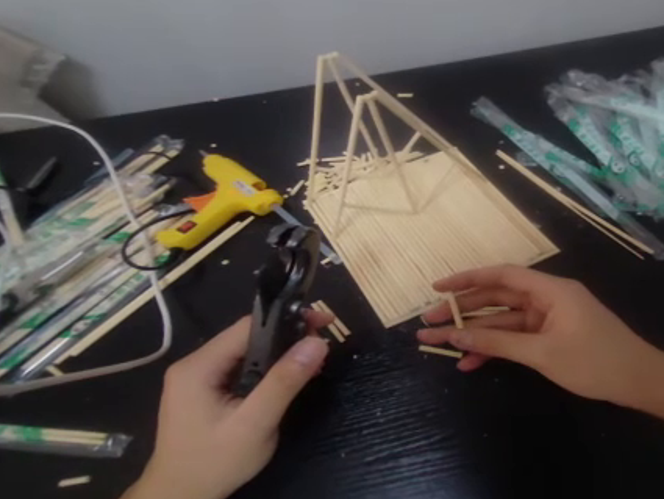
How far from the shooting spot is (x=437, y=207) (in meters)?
0.421

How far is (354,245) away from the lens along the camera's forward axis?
0.428 meters

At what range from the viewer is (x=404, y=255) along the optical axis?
16.17 inches

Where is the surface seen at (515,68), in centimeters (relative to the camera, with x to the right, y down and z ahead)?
(19.1, -25.7, 48.6)

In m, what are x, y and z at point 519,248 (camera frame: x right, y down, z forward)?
(0.150, 0.000, 0.380)

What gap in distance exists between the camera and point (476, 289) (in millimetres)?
318

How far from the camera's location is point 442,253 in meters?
0.401

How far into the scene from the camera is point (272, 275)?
258 mm

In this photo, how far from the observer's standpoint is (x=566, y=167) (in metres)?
0.411

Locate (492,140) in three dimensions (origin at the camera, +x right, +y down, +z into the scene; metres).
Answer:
(0.168, -0.155, 0.499)

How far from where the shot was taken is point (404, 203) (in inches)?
17.05

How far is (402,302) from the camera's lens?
389 millimetres

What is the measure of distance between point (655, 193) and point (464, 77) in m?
0.267
